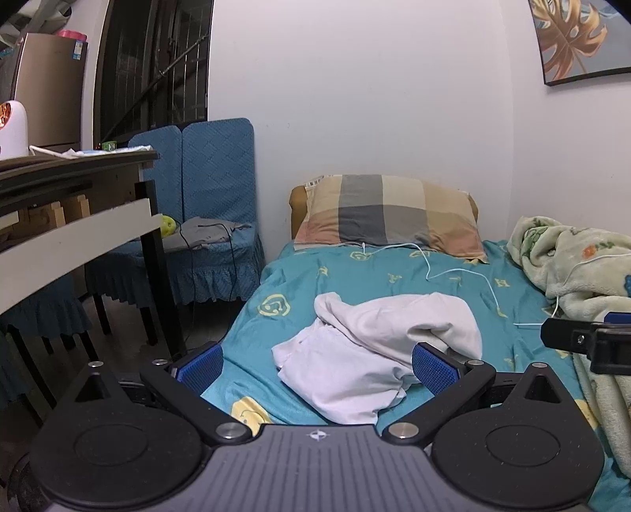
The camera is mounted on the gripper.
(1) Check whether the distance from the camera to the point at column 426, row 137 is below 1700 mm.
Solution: Yes.
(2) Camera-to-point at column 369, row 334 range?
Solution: 380 mm.
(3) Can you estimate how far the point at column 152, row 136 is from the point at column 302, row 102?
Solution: 757 mm.
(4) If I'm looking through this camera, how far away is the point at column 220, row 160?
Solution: 1254 mm.
